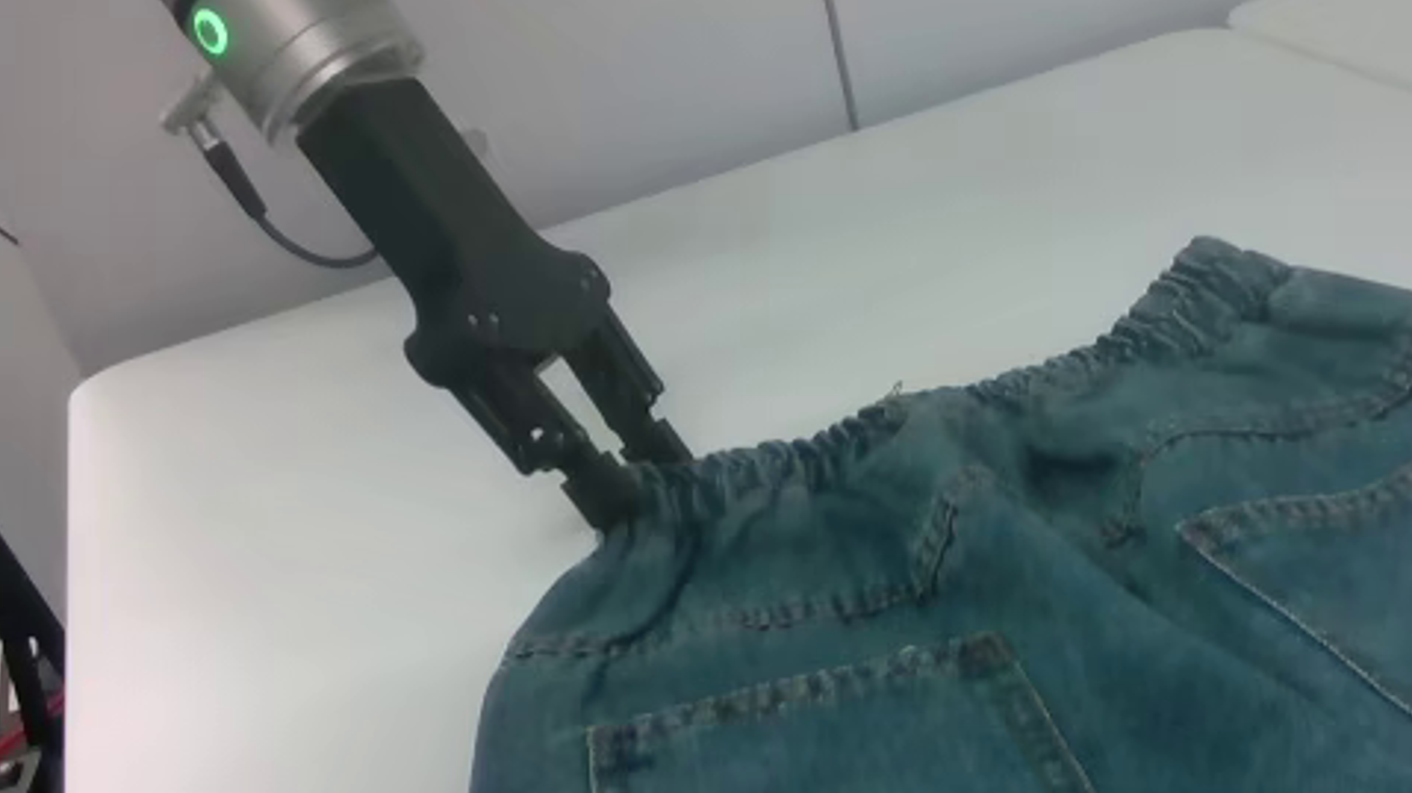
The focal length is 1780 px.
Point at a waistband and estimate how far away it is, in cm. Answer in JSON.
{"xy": [1221, 287], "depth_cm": 60.4}
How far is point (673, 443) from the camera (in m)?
0.615
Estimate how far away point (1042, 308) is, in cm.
68.4
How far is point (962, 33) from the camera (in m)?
0.921
